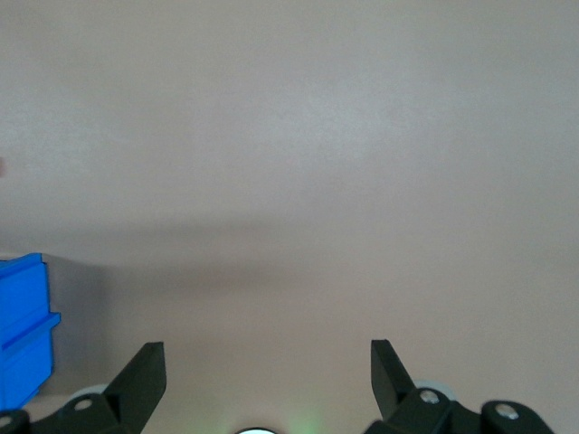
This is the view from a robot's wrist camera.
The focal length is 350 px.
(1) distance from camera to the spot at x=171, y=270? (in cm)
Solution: 66 centimetres
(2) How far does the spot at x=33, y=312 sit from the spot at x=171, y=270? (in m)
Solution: 0.24 metres
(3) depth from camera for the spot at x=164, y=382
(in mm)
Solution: 153 millimetres
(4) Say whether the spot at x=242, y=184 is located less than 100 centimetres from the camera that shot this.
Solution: Yes
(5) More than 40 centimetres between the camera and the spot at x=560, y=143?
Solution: Yes
